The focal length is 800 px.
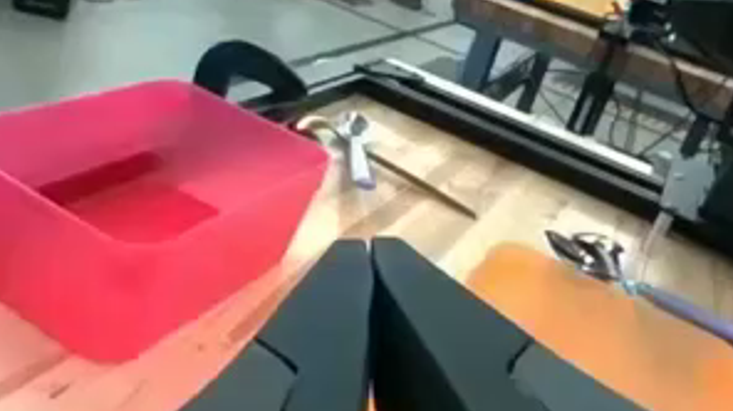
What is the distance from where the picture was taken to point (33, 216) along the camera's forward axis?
0.324 metres

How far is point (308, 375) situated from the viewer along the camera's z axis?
0.068 meters

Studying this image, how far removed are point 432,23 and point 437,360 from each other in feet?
15.194

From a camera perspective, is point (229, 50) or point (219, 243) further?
point (229, 50)

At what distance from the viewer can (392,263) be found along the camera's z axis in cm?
9.6

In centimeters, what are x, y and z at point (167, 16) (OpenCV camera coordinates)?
(-99.7, -94.3, 387.4)

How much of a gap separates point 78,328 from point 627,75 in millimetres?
1563

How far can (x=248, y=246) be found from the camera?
39.9cm

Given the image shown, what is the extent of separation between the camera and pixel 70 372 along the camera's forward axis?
33.9cm

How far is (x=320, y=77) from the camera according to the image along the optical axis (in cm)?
76.1

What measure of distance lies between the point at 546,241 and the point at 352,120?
20.6 cm

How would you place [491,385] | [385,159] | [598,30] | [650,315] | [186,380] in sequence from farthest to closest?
[598,30]
[385,159]
[650,315]
[186,380]
[491,385]

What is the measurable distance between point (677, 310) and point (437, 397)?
54.5 cm

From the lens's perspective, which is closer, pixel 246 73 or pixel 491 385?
pixel 491 385

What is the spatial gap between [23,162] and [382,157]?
0.336m

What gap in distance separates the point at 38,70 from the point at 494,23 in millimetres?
1825

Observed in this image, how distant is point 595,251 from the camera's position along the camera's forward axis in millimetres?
618

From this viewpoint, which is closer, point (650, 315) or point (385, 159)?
point (650, 315)

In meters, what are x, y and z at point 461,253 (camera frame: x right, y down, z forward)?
(0.064, 0.032, 0.565)

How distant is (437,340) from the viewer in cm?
7.7

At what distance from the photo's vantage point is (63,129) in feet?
1.355

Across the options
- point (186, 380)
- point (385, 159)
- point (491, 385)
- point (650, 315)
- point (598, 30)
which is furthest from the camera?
point (598, 30)

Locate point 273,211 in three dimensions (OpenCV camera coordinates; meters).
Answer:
(-0.047, 0.003, 0.401)
